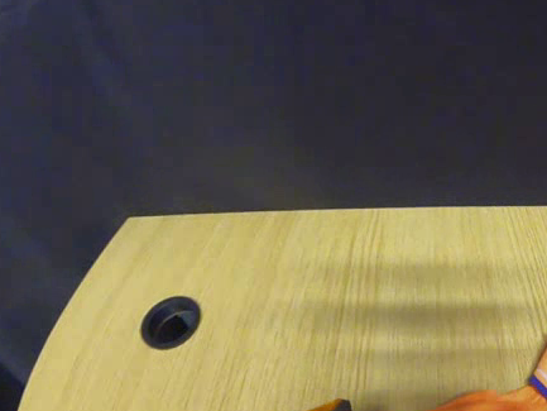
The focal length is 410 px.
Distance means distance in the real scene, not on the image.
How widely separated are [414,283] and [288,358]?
11.2 cm

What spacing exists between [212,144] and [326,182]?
111mm

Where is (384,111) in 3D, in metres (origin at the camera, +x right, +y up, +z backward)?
(0.080, 0.082, -0.294)

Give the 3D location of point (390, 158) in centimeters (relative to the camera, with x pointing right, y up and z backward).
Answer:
(9.5, 4.5, -32.2)

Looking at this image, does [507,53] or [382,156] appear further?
[382,156]

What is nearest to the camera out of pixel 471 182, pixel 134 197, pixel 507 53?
pixel 507 53

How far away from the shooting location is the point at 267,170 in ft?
1.195

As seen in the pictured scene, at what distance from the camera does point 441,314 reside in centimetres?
24.7

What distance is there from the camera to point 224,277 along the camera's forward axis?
346 millimetres

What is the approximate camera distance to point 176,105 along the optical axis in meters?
0.345

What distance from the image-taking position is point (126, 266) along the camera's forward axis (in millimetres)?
406

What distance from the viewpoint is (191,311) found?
1.057 ft

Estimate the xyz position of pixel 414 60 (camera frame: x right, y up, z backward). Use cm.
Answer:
(9.1, 12.0, -26.0)

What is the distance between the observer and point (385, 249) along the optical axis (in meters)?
0.319

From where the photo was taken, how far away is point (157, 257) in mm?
401

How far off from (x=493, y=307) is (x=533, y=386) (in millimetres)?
73

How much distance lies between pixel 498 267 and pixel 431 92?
0.527 ft

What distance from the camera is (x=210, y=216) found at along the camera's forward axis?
1.428ft

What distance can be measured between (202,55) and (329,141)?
0.136 meters

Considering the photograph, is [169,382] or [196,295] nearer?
[169,382]

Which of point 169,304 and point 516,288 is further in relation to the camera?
point 169,304

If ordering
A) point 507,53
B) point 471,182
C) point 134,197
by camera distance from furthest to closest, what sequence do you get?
point 134,197, point 471,182, point 507,53
